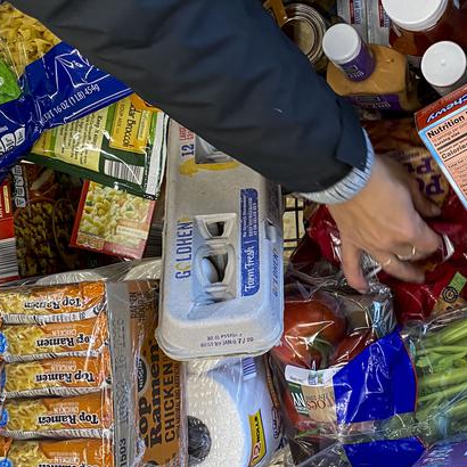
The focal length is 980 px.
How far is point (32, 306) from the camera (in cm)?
83.1
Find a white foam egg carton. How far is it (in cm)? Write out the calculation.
Pixel: (218, 254)
Opposite edges: (209, 145), (227, 354)
Size in pixels = √((227 − 209)² + (354 − 145)²) = 210 px
True size ≈ 18.5 cm
Depth = focal length × true size ÷ size in pixels = 980 × 18.5 ÷ 210 = 86.3 cm
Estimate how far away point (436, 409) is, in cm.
89.2
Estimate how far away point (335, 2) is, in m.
1.00
